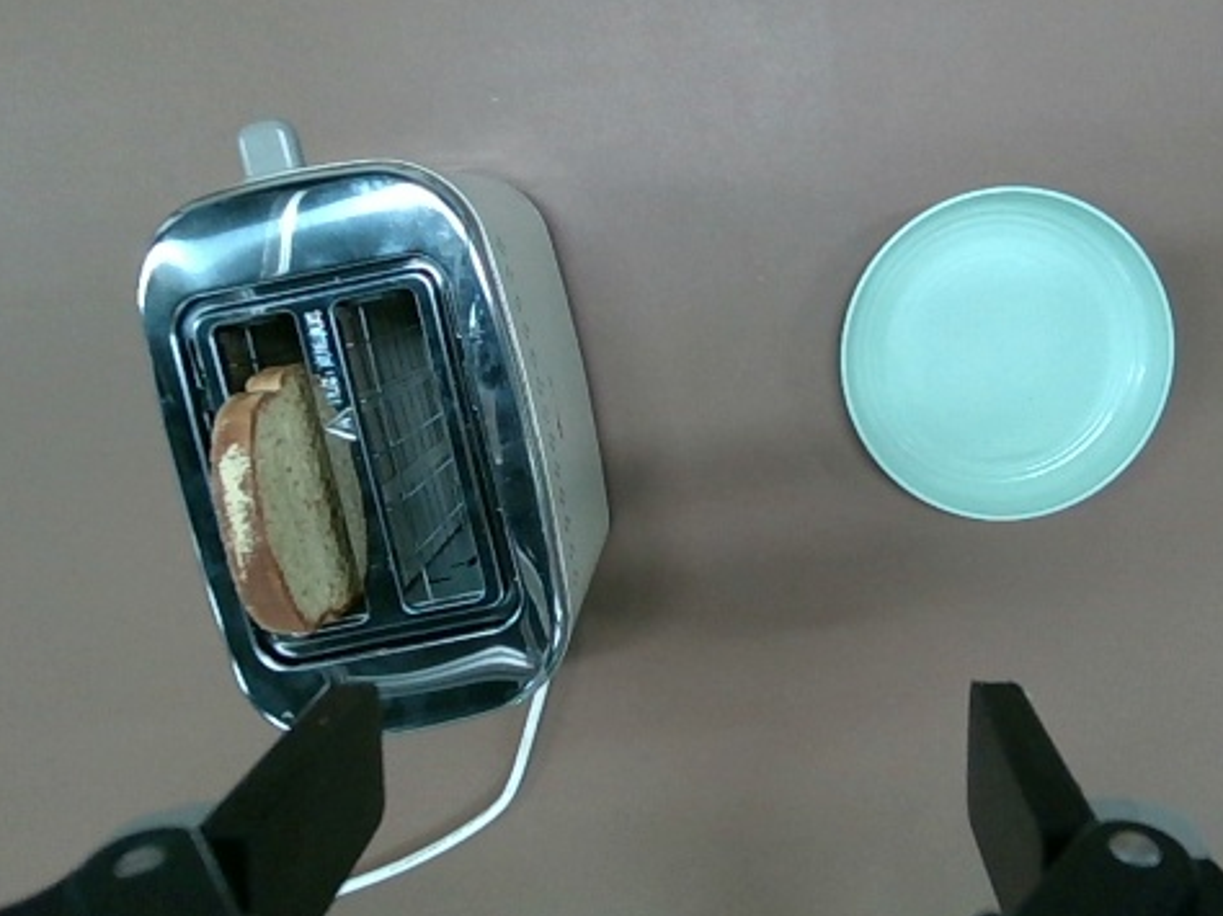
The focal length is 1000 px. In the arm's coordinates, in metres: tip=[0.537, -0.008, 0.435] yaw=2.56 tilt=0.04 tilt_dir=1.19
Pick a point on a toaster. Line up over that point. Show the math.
Toaster: pixel (398, 277)
Spot straight below the gripper: (717, 332)
Error right in the picture ≈ -0.129 m
Error up in the picture ≈ 0.050 m
Picture right, in the arm's axes = (cos(yaw), sin(yaw)) = (cos(2.56), sin(2.56)) = (-0.836, 0.549)
Picture up, in the arm's axes = (-sin(yaw), cos(yaw)) = (-0.549, -0.836)
Move = error right × picture right + error up × picture up = -0.129 × (-0.836, 0.549) + 0.050 × (-0.549, -0.836) = (0.080, -0.113) m
Target = tip + move = (0.537, -0.008) + (0.080, -0.113) = (0.617, -0.121) m
Length of the move = √(0.080² + (-0.113)²) = 0.138 m
Lined up before the move (within 0.02 m)? 0.138 ≥ 0.02, so no
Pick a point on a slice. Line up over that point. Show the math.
Slice: pixel (282, 519)
Spot straight below the gripper: (717, 332)
Error right in the picture ≈ -0.170 m
Error up in the picture ≈ -0.042 m
Picture right, in the arm's axes = (cos(yaw), sin(yaw)) = (cos(2.56), sin(2.56)) = (-0.836, 0.549)
Picture up, in the arm's axes = (-sin(yaw), cos(yaw)) = (-0.549, -0.836)
Move = error right × picture right + error up × picture up = -0.170 × (-0.836, 0.549) + (-0.042) × (-0.549, -0.836) = (0.165, -0.058) m
Target = tip + move = (0.537, -0.008) + (0.165, -0.058) = (0.702, -0.066) m
Length of the move = √(0.165² + (-0.058)²) = 0.175 m
Lined up before the move (within 0.02 m)? 0.175 ≥ 0.02, so no
